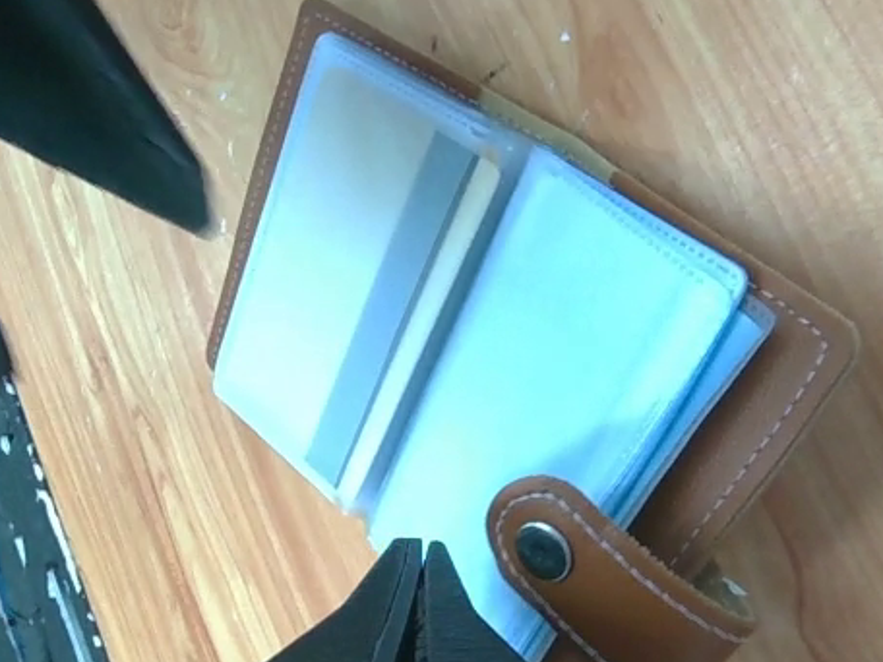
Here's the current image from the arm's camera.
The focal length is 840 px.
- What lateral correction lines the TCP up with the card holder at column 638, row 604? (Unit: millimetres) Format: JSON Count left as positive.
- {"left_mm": -33}
